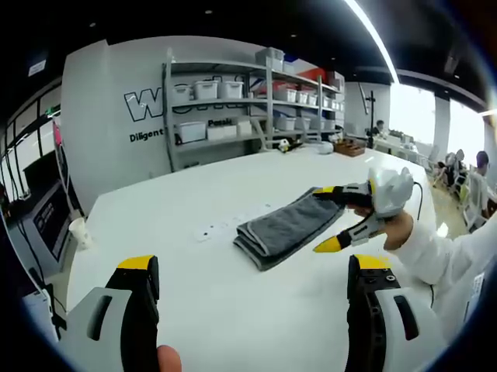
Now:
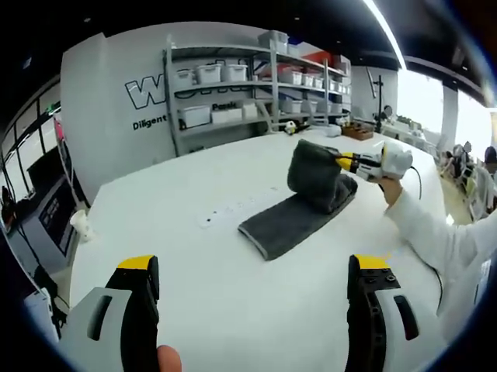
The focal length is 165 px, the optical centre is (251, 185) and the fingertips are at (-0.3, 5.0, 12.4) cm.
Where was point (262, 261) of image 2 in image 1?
[256, 271]
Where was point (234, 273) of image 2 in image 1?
[231, 282]
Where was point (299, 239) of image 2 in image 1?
[292, 250]
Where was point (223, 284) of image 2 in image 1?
[220, 292]
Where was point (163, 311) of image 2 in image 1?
[163, 312]
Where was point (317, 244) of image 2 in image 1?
[310, 255]
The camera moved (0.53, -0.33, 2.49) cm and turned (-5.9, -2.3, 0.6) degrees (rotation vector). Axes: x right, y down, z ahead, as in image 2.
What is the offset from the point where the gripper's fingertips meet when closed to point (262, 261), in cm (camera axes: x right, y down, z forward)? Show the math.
Match in image 1: (256, 271)
Lens distortion: too large to triangulate
Estimated depth ≈ 29.5 cm
Right of the camera ≈ 2.1 cm
Down from the camera ≈ 14.7 cm
Offset = (right, down, depth) − fingertips = (2.1, 14.7, 29.5) − (-0.3, 5.0, 12.4) = (2.4, 9.7, 17.1) cm
If I closed now, would that point be between the fingertips? no
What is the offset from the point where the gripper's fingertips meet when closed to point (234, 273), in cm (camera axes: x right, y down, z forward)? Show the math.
Match in image 1: (231, 282)
Lens distortion: too large to triangulate
Estimated depth ≈ 27.2 cm
Right of the camera ≈ -3.0 cm
Down from the camera ≈ 16.3 cm
Offset = (right, down, depth) − fingertips = (-3.0, 16.3, 27.2) − (-0.3, 5.0, 12.4) = (-2.7, 11.3, 14.8) cm
If I closed now, would that point be between the fingertips? no
